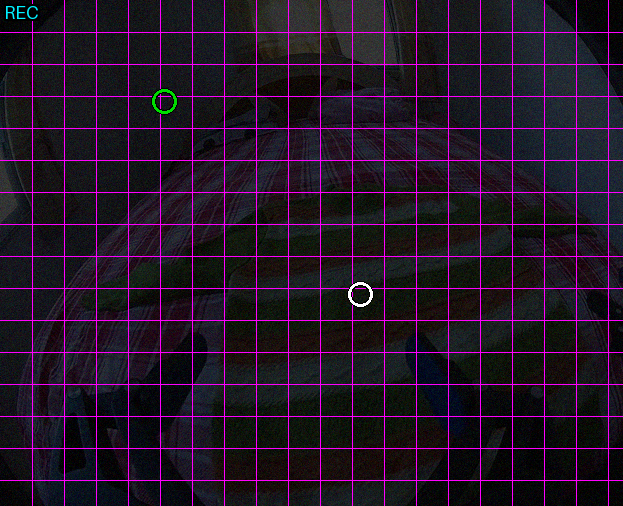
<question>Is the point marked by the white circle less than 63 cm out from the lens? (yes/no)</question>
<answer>Yes</answer>
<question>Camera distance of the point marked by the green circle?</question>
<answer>~137.1 cm</answer>
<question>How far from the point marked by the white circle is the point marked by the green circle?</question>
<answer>~216.7 cm</answer>
